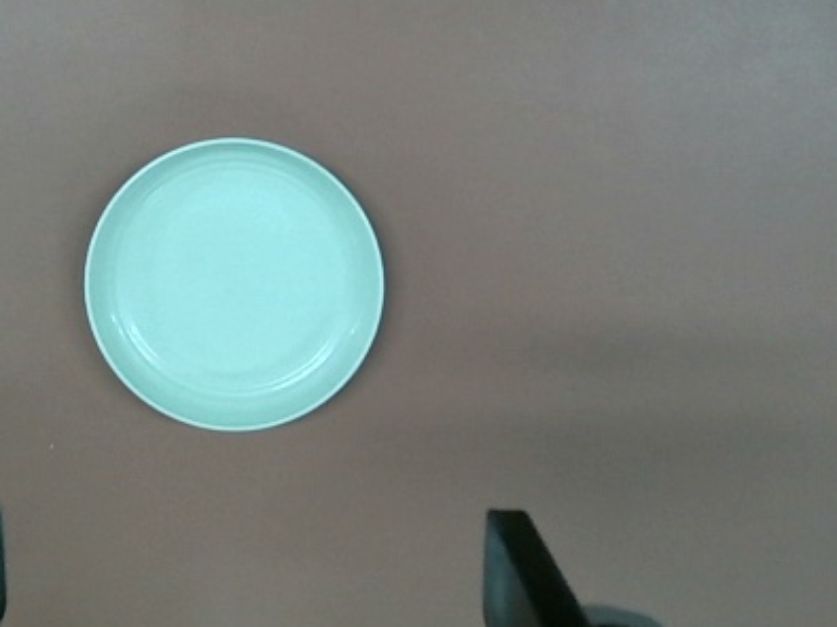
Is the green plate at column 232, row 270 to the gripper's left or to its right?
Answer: left
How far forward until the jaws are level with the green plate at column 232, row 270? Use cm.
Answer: 40.1
